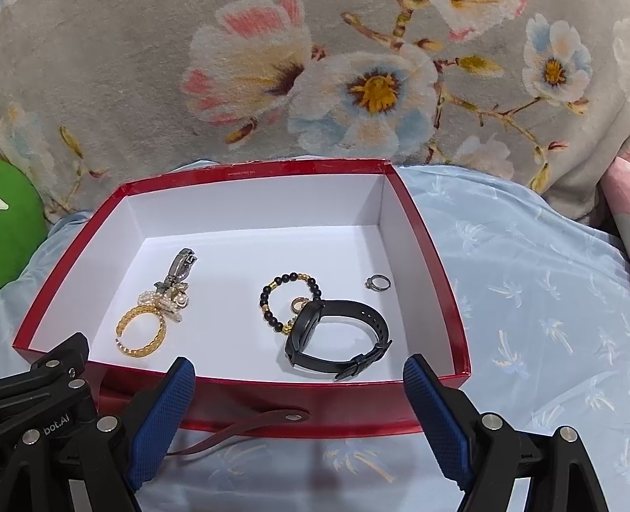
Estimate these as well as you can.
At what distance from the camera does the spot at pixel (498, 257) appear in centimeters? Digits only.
33.9
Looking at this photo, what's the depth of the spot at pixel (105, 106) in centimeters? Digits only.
32.6
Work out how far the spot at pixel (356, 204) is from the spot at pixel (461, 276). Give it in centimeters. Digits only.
15.0
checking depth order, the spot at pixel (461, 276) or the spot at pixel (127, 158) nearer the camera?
spot at pixel (461, 276)
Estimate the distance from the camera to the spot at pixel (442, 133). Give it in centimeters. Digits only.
42.2
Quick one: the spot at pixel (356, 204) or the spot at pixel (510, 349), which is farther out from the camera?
spot at pixel (356, 204)
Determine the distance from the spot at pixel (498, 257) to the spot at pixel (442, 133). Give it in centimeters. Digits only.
21.4
